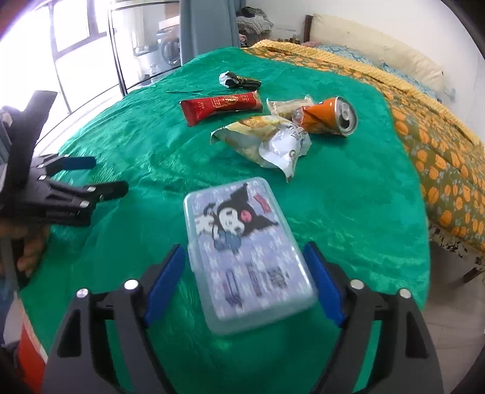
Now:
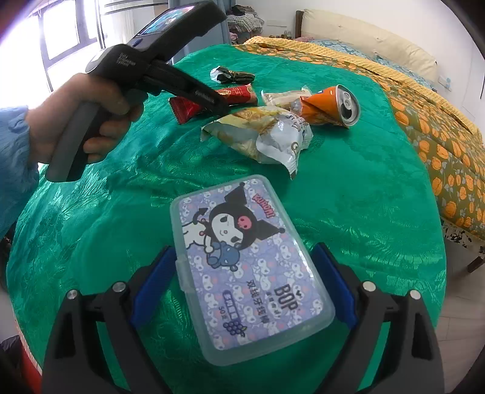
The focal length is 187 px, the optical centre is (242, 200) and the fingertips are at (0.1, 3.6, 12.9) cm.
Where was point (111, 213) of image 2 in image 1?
[125, 205]
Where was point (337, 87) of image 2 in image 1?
[336, 98]
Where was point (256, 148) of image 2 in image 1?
[258, 154]
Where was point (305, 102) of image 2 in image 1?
[306, 111]
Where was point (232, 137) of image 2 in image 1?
[237, 142]
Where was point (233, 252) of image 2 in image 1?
[236, 240]
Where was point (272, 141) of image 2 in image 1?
[273, 148]
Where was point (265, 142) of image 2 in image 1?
[266, 149]
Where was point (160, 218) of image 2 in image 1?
[172, 211]
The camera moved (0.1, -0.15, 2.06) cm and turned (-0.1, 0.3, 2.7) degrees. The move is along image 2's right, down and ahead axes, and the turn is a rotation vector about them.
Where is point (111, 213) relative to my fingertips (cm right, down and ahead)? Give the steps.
In image 1: (125, 205)
Lens distortion: too large to triangulate
Estimated depth: about 13.1 cm
Right of the camera: about -11.3 cm
Down from the camera: about 1.2 cm
Offset = (right, down, depth) - fingertips = (-11.3, 1.2, 13.1) - (0.1, 3.6, 12.9) = (-11.4, -2.4, 0.2) cm
Would the fingertips close on that exact spot? no
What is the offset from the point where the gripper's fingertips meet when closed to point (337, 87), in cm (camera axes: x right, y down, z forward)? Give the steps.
In image 1: (336, 98)
Lens distortion: too large to triangulate
Estimated depth: about 16.7 cm
Right of the camera: about 11.0 cm
Down from the camera: about -13.1 cm
Offset = (right, down, depth) - fingertips = (11.0, -13.1, 16.7) - (0.1, 3.6, 12.9) = (10.9, -16.7, 3.8) cm
Would the fingertips close on that exact spot? no
